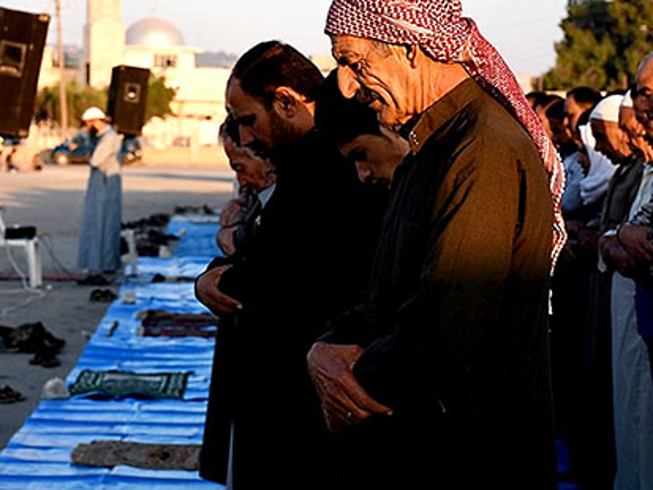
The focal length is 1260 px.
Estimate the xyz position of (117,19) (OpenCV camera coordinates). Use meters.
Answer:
(-11.80, -12.75, 70.66)

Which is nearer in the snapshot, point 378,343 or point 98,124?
point 378,343

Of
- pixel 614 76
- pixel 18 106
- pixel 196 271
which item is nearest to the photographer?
pixel 18 106

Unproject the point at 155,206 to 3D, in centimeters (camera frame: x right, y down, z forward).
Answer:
(-329, -75, 2413)

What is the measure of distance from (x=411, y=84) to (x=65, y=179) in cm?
3246

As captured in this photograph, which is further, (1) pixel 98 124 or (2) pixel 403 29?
(1) pixel 98 124

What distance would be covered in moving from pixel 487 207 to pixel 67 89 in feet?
197

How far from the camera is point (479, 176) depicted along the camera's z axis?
7.20 ft

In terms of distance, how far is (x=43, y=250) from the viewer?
50.6 feet

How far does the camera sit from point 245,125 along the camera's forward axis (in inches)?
135

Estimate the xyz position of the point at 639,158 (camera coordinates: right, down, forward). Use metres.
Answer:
(1.21, -0.33, 4.97)

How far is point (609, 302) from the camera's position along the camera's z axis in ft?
16.8

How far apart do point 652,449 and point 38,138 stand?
52543 mm

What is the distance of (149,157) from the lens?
167ft

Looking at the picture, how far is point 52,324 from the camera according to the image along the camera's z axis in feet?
32.4

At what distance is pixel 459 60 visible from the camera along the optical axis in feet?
7.86

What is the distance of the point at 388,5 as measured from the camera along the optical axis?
7.74 ft

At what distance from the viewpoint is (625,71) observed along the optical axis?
4735 cm

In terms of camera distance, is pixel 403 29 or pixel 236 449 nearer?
pixel 403 29

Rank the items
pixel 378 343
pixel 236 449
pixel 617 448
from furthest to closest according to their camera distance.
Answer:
pixel 617 448, pixel 236 449, pixel 378 343

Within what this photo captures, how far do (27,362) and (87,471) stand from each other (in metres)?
3.05

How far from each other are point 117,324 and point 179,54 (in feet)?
235

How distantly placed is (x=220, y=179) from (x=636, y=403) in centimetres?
3317
